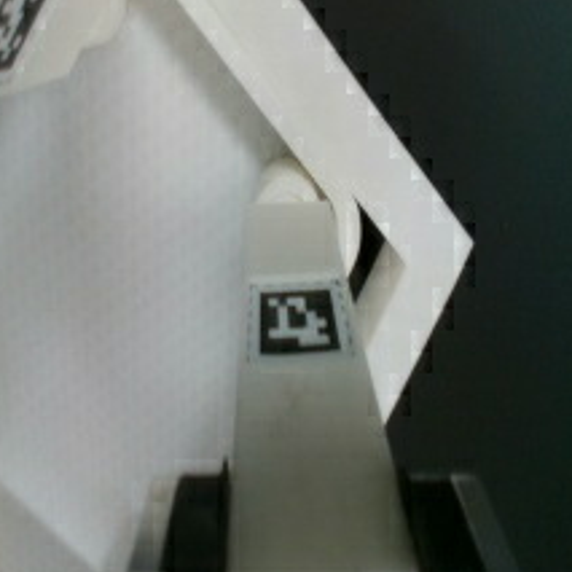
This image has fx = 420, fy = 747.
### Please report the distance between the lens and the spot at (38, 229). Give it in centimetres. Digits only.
20.0

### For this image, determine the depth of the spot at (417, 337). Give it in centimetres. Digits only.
18.5

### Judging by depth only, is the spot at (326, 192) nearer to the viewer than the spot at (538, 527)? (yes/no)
Yes

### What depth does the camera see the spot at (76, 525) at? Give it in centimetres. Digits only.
22.9

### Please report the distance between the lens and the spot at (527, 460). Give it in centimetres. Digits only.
23.0

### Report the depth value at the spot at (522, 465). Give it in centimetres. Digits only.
23.0

